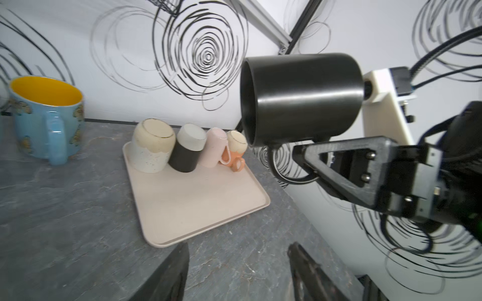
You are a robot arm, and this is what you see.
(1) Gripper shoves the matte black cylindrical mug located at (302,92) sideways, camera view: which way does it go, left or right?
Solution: Right.
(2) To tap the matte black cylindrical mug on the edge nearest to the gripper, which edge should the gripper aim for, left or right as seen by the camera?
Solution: Left.
